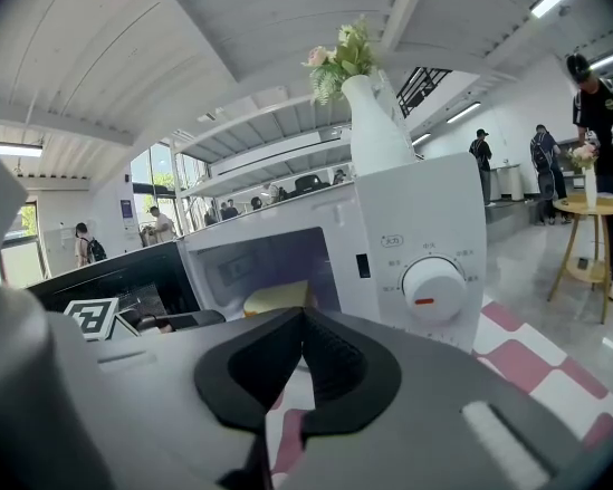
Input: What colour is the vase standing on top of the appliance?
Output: White
Input: Estimate the distance from the camera to the spot at [203, 189].
Output: 1.282 m
Input: Depth estimate for the yellowish block at [277, 297], please.
Output: 0.328 m
Input: What is the depth value of the control dial at [434, 288]?
Output: 0.084 m
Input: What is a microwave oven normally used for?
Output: It is normally used for heating or cooking food.
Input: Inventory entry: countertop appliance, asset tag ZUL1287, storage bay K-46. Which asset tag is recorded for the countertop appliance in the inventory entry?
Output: The recorded asset tag is ZUL1287.
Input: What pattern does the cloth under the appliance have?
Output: The cloth has a pink and white checked pattern.
Input: the depth at the spot at [329, 73]?
Output: 0.210 m
